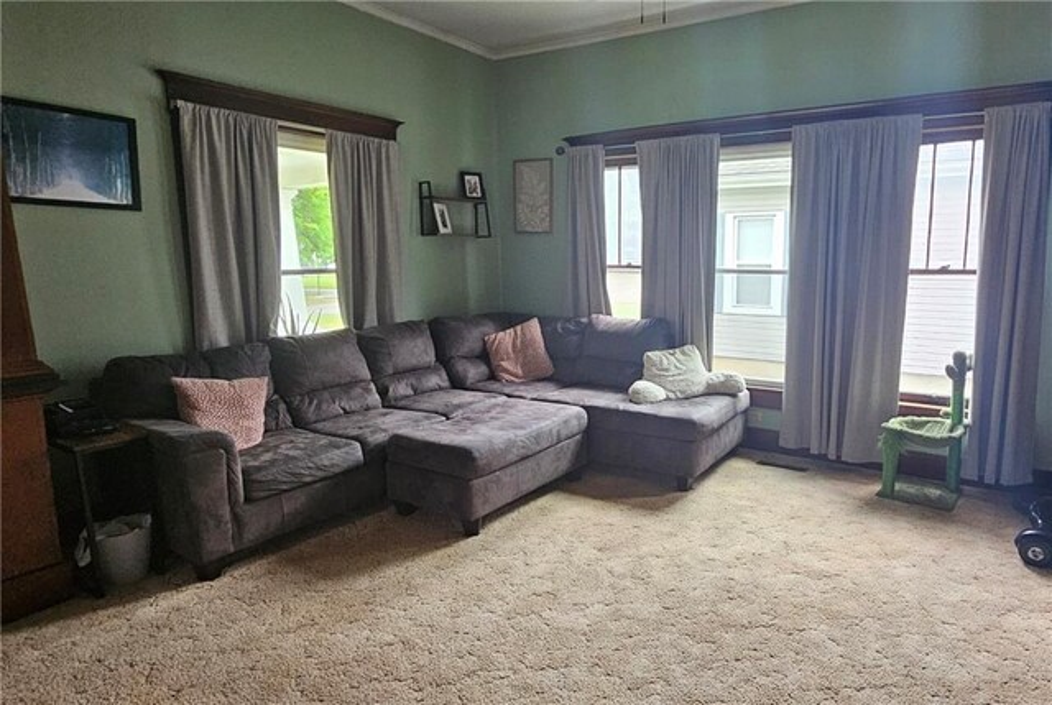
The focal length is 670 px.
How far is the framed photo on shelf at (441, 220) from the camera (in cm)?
507.0
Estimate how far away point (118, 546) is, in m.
2.812
